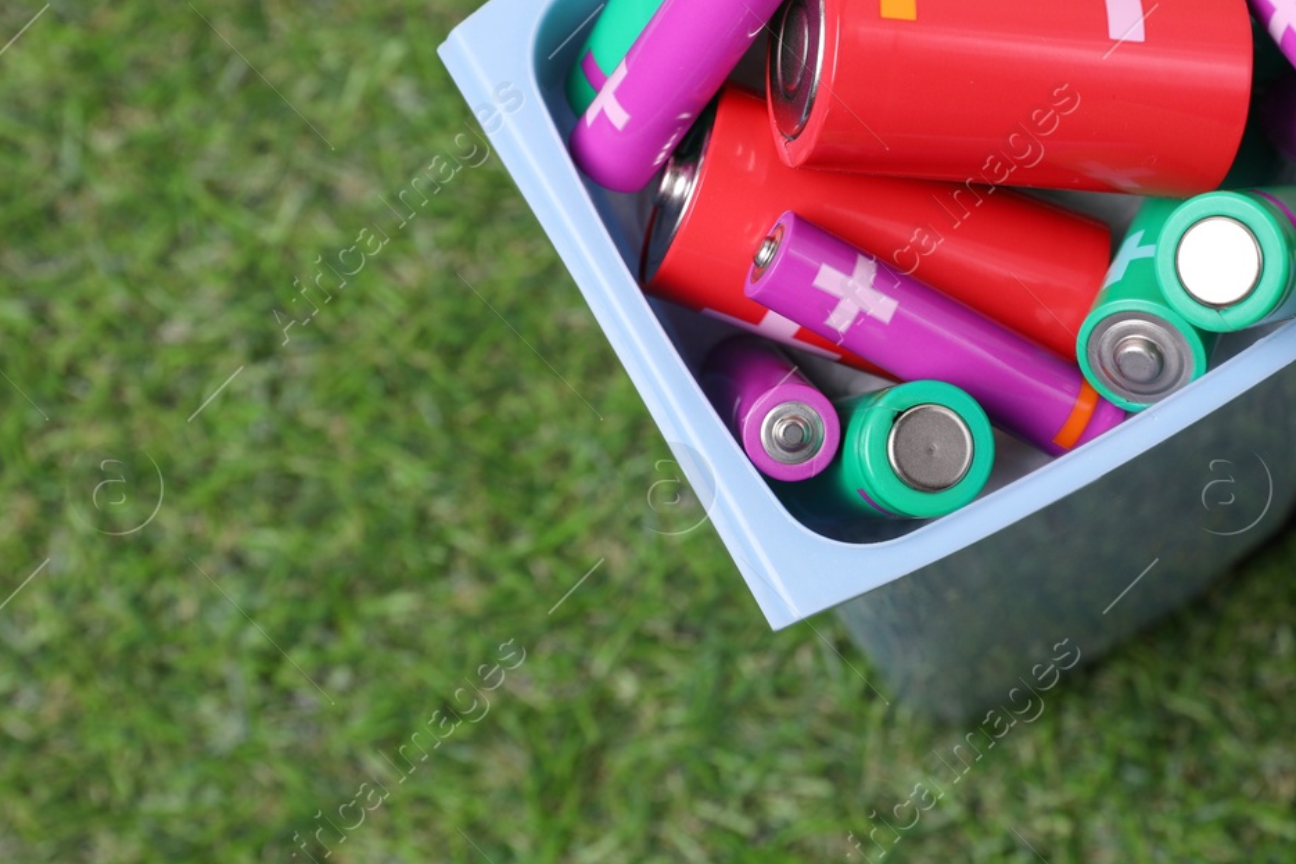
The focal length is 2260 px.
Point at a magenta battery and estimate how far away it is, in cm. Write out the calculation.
Position in the image: (922, 333)
Edges: (758, 248), (1113, 426)
Size in the image = √((1113 - 758)² + (426 - 248)²) = 397 px
Actual size ≈ 4.2 cm
Distance from the camera = focal length · actual size / size in the image = 2260 · 4.2 / 397 = 23.9 cm
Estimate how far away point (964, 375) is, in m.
0.239
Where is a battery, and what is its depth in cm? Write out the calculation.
Position in the image: (1009, 70)
Edges: (769, 52), (1248, 82)
Size in the image = √((1248 - 769)² + (82 - 52)²) = 480 px
Actual size ≈ 4.9 cm
Distance from the camera = focal length · actual size / size in the image = 2260 · 4.9 / 480 = 23.1 cm
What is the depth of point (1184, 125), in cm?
23.4
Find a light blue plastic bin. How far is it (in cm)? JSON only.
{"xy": [1187, 444], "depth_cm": 25.0}
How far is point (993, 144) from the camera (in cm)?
23.3
